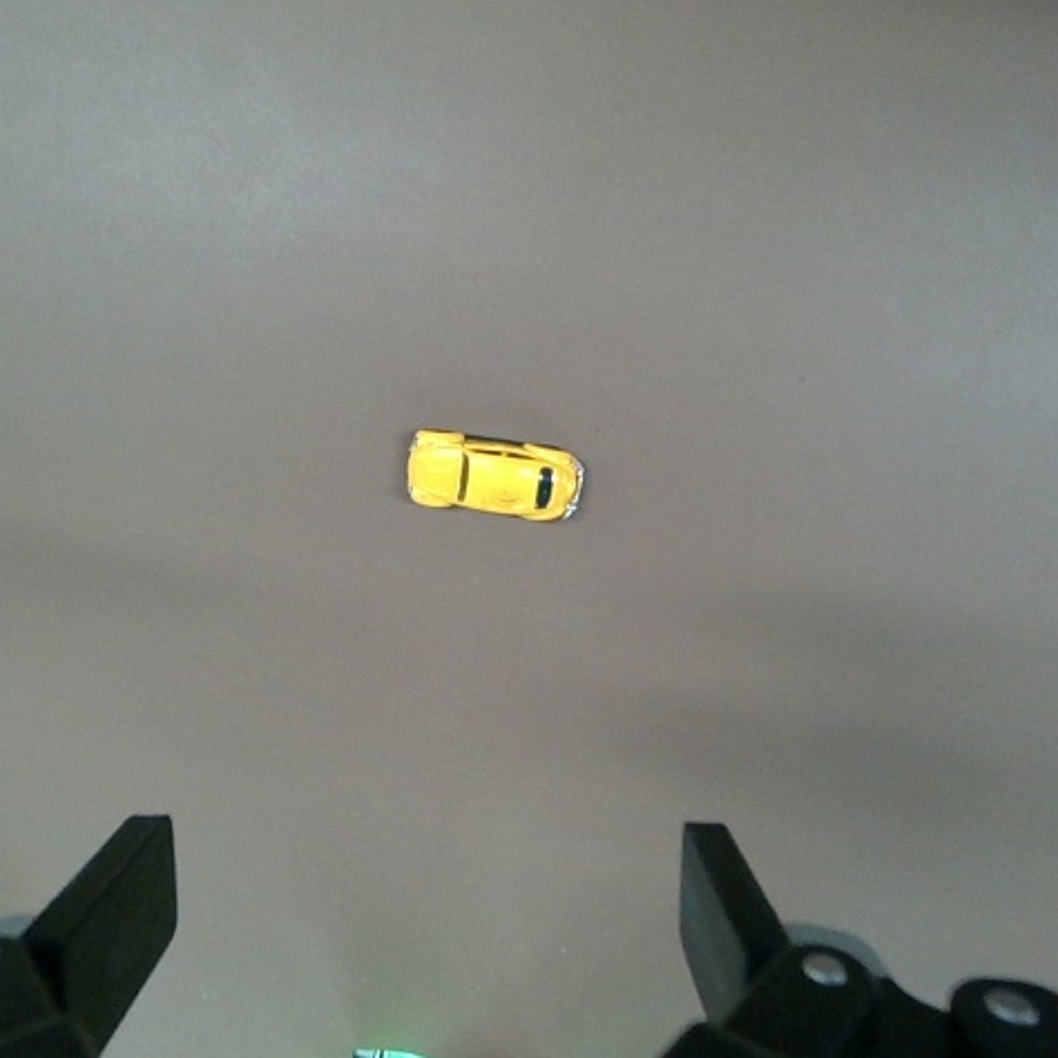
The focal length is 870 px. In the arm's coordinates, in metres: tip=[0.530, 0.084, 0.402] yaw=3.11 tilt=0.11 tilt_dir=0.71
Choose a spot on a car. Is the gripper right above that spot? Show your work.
Car: at (492, 476)
Spot straight below the gripper: (516, 509)
Offset right in the image ≈ -0.015 m
Offset up in the image ≈ 0.021 m
Image right, in the arm's axes = (cos(yaw), sin(yaw)) = (cos(3.11), sin(3.11)) = (-1.000, 0.032)
Image up, in the arm's axes = (-sin(yaw), cos(yaw)) = (-0.032, -1.000)
Move = offset right × image right + offset up × image up = -0.015 × (-1.000, 0.032) + 0.021 × (-0.032, -1.000) = (0.014, -0.021) m
Target = tip + move = (0.530, 0.084) + (0.014, -0.021) = (0.544, 0.063) m
Length of the move = √(0.014² + (-0.021)²) = 0.025 m
Lined up (within 0.02 m)? 0.025 ≥ 0.02, so no
